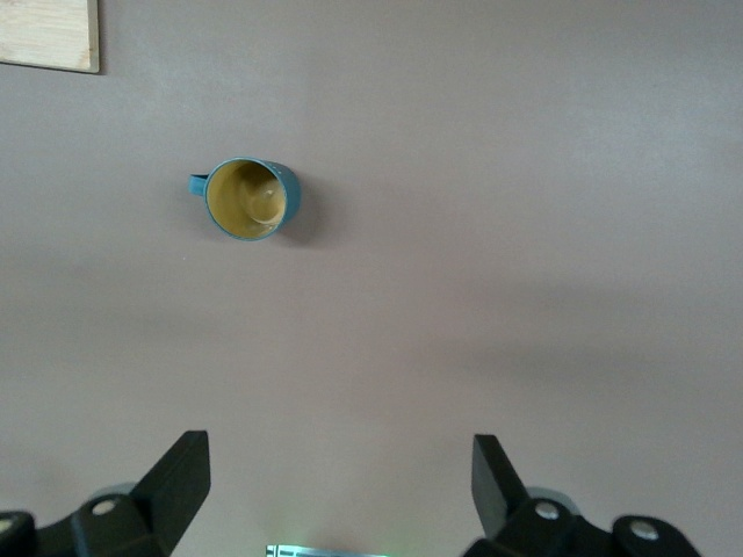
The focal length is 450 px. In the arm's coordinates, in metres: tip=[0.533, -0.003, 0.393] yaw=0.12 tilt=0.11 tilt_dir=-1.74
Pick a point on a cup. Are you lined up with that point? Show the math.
Cup: at (251, 194)
Going straight down, the gripper lands at: (372, 259)
Gap right in the image ~ -0.142 m
Gap up in the image ~ 0.079 m
Image right, in the arm's axes = (cos(yaw), sin(yaw)) = (cos(0.12), sin(0.12)) = (0.993, 0.120)
Image up, in the arm's axes = (-sin(yaw), cos(yaw)) = (-0.120, 0.993)
Move = gap right * image right + gap up * image up = -0.142 * (0.993, 0.120) + 0.079 * (-0.120, 0.993) = (-0.150, 0.061) m
Target = tip + move = (0.533, -0.003) + (-0.150, 0.061) = (0.383, 0.058) m
Length of the move = sqrt((-0.150)**2 + 0.061**2) = 0.162 m
Lined up (within 0.02 m)? 0.162 >= 0.02, so no
